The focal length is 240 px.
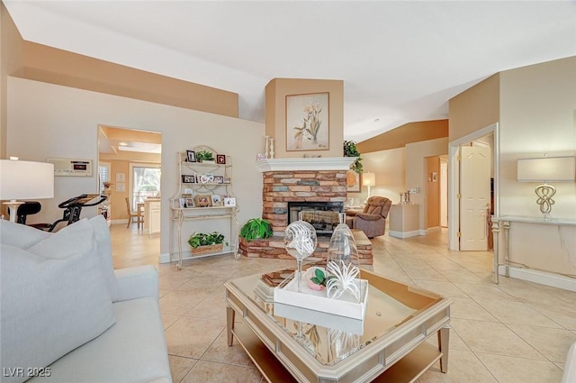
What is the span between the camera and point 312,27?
2793 mm

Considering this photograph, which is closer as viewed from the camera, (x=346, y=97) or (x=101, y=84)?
(x=101, y=84)

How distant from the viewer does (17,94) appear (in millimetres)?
2818

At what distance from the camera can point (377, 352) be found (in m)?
1.00

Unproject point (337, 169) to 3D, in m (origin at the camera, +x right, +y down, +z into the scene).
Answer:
(0.84, -0.37, 4.14)

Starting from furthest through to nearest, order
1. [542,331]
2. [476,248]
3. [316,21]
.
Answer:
[476,248] > [316,21] > [542,331]

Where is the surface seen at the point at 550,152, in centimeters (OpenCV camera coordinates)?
(333, -49, 306)

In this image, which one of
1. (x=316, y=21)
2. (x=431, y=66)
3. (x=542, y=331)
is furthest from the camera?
(x=431, y=66)

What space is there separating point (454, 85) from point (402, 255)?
9.89 ft

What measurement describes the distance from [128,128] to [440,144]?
6665 millimetres

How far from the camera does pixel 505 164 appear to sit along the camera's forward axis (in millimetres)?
3330

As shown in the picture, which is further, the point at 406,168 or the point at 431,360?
the point at 406,168

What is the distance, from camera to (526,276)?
3.08 metres

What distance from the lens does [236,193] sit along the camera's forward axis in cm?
444

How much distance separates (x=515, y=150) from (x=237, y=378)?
420 centimetres

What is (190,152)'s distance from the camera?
3797 mm

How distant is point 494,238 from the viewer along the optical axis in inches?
125

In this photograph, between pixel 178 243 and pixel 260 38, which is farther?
pixel 178 243

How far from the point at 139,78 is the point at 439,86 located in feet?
16.6

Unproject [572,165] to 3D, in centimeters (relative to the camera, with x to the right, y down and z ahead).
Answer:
(315, -29, 266)

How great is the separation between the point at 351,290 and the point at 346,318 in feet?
0.47

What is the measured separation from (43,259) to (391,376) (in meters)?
1.62

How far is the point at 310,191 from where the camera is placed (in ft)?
13.8
